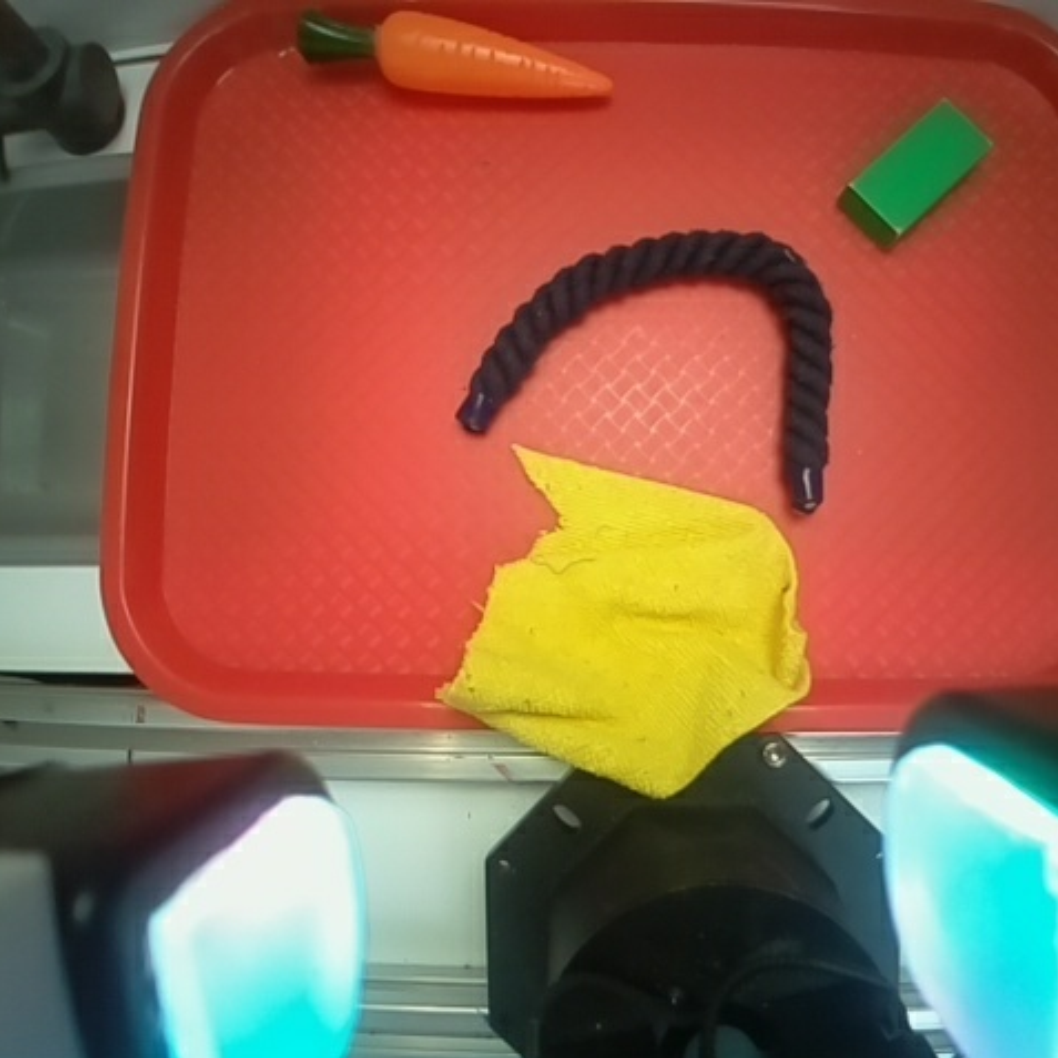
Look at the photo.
Question: Do you know how wide the green block is? Use a full sentence.
Answer: The span of the green block from edge to edge is 0.030 m.

Question: Along the viewing direction, how far away is the tray? Use a full sentence.
Answer: The range from the camera to the tray is 0.283 m.

